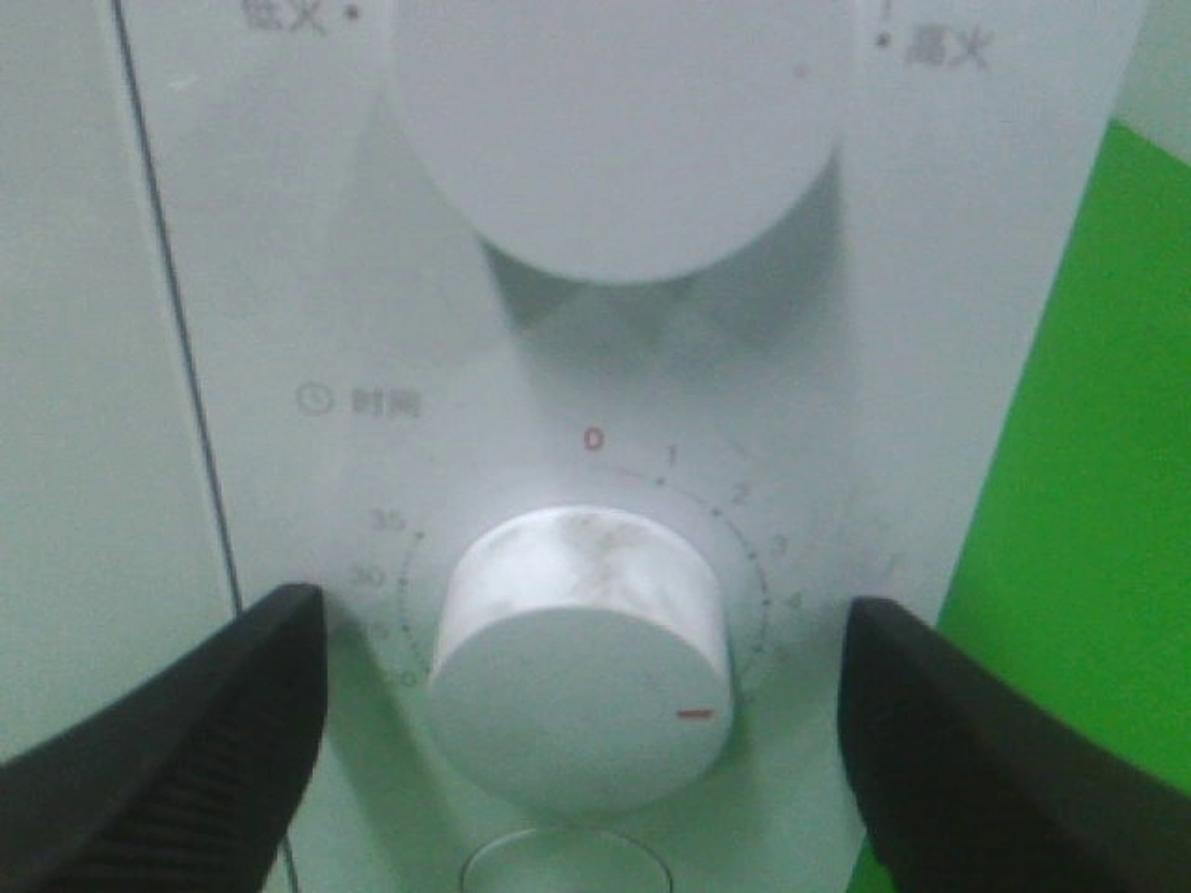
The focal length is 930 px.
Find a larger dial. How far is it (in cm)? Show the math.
Position in the image: (615, 131)
Edge pixels: (410, 142), (832, 142)
Span in the image = 832 − 410 = 422 px
Actual span ≈ 3.5 cm
Depth = focal length × actual span ÷ span in the image = 930 × 3.5 ÷ 422 = 7.7 cm
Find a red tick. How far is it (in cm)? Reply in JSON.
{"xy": [698, 713], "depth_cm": 11.2}
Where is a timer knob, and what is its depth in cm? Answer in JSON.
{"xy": [581, 652], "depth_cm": 10.7}
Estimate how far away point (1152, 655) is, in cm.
27.1
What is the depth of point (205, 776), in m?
0.08
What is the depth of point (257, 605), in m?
0.11
